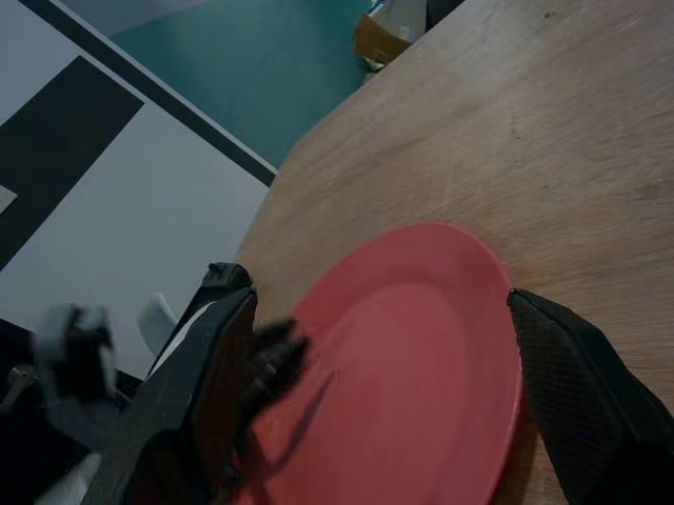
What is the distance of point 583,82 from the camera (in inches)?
8.95

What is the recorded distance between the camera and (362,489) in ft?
0.602

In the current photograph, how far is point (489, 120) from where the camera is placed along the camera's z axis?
282 mm

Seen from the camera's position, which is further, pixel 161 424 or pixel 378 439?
pixel 378 439

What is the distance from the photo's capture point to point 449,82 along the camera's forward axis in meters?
0.369

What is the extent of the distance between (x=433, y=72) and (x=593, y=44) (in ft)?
0.621

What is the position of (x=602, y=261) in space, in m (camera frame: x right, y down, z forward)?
(0.097, 0.006, 0.157)

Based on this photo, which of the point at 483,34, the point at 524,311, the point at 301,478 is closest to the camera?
the point at 524,311

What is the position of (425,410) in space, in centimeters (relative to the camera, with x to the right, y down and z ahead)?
(3.7, 7.1, 18.2)

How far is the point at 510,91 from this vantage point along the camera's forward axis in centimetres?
28.1

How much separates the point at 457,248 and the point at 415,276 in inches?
1.34

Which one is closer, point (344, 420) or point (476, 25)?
point (344, 420)

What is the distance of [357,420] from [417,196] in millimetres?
157

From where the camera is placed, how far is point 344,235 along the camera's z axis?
0.362m

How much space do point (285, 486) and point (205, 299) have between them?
1.047ft

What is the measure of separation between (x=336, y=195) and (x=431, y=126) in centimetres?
12.5

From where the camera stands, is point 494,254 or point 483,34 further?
point 483,34

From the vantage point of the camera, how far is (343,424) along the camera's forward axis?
0.719 feet

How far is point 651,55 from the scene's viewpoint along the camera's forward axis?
20.1 centimetres

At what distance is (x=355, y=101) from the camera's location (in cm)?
58.7

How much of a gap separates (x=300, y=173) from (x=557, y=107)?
1.358 ft

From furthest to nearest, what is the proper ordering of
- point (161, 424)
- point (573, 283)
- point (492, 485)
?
point (573, 283) → point (492, 485) → point (161, 424)

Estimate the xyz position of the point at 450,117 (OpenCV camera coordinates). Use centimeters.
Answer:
(8.6, -9.9, 33.0)
